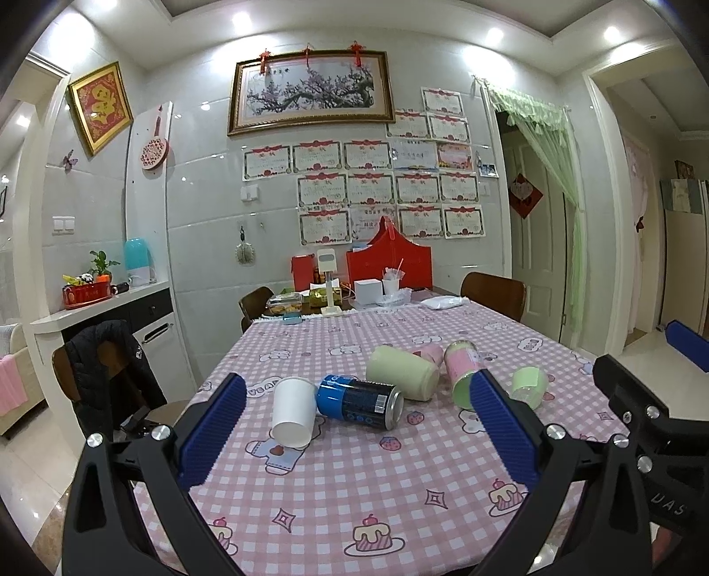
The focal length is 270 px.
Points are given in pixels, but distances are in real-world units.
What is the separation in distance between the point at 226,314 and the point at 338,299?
776 millimetres

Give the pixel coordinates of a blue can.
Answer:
(360,401)

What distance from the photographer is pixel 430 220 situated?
4.848 feet

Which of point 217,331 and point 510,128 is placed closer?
point 217,331

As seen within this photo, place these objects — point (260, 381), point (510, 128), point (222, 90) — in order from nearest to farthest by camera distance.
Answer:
point (260, 381), point (222, 90), point (510, 128)

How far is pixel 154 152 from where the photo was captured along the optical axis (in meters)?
1.129

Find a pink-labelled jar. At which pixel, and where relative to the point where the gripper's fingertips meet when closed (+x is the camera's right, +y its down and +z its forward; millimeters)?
(461, 370), offset (158, 76, 249)

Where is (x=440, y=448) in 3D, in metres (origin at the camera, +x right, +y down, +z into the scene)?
(0.107, 0.193, 0.299)

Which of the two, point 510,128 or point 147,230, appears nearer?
point 147,230

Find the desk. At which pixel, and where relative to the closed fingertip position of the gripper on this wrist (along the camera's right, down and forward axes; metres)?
(364, 510), offset (0.008, 0.182, 0.085)

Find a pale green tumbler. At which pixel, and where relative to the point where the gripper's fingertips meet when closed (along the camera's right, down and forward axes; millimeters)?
(403, 372), offset (73, 81, 271)

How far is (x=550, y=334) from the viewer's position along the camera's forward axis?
6.696 feet

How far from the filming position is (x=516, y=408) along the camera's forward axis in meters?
0.077

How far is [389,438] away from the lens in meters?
0.331

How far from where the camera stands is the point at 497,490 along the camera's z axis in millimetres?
209

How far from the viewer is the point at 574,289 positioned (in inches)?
68.01

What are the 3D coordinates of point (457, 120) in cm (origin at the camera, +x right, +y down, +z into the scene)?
(63.8, -110.5, 137.1)

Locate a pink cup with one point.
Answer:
[429, 355]

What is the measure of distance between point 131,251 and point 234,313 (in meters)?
0.741

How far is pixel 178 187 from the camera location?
4.161ft

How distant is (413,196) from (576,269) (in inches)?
60.20

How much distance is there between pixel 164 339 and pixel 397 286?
1.269 metres

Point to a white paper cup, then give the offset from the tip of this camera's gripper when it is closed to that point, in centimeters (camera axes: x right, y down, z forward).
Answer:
[293, 417], offset (-7.9, 11.6, 18.3)
